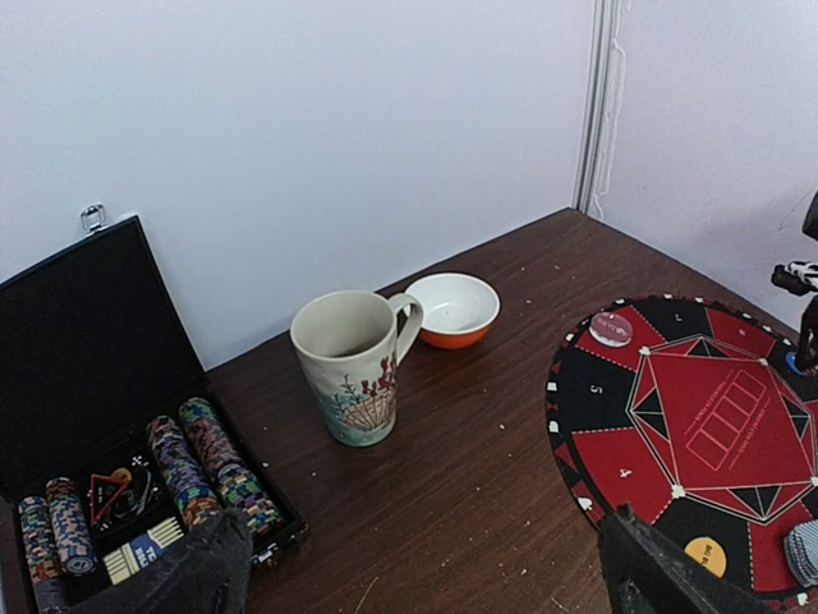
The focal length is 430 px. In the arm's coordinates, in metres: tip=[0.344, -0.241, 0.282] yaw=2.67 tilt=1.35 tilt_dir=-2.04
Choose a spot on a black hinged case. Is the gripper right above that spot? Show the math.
Black hinged case: pixel (77, 320)
Where the gripper would land: below the image
Error right in the image ≈ -0.354 m
Error up in the image ≈ 0.221 m
Image right, in the arm's axes = (cos(yaw), sin(yaw)) = (cos(2.67), sin(2.67)) = (-0.891, 0.454)
Image up, in the arm's axes = (-sin(yaw), cos(yaw)) = (-0.454, -0.891)
Move = error right * image right + error up * image up = -0.354 * (-0.891, 0.454) + 0.221 * (-0.454, -0.891) = (0.215, -0.358) m
Target = tip + move = (0.344, -0.241) + (0.215, -0.358) = (0.559, -0.599) m
Distance to move = sqrt(0.215^2 + (-0.358)^2) = 0.418 m
Lined up (within 0.02 m)? 0.418 >= 0.02, so no
